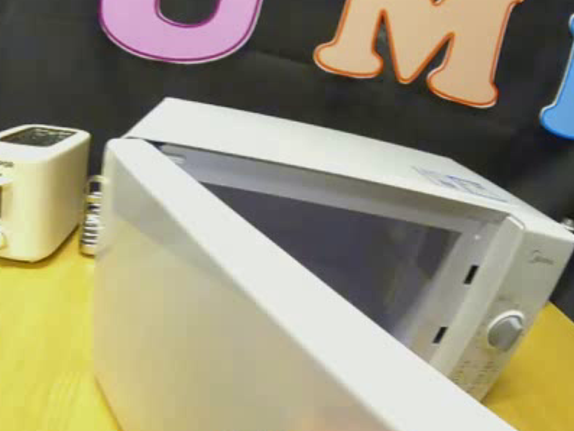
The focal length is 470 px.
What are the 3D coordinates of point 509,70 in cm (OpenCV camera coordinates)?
(39.7, -29.5, 71.6)

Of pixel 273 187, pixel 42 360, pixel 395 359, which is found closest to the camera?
pixel 395 359

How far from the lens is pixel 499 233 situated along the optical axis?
0.35 metres

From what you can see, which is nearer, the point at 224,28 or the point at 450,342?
the point at 450,342

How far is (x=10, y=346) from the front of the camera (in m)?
0.38

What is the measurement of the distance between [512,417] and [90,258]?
589mm

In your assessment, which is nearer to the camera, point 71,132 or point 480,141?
point 71,132

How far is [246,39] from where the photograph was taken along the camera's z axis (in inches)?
26.41

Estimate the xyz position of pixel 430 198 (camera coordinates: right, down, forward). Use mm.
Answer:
(109, -15, 339)

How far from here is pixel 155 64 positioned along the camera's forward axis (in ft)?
2.28

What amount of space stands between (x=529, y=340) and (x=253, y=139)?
52.4 cm

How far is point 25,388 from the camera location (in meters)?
0.33

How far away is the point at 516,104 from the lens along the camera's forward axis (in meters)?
0.74

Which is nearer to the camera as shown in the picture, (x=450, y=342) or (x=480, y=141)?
(x=450, y=342)

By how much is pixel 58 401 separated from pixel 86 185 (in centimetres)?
40.5

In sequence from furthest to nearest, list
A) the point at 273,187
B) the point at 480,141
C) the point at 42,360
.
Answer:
the point at 480,141, the point at 42,360, the point at 273,187

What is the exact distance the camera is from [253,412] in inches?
6.42

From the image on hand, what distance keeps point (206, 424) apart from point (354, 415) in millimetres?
102

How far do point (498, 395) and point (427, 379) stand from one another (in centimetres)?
42.5

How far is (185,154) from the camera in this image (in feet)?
1.01

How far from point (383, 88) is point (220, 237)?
59.2 centimetres

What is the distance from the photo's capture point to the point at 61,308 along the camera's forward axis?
1.546ft

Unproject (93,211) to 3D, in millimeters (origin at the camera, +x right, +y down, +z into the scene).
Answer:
(-274, -8, 614)
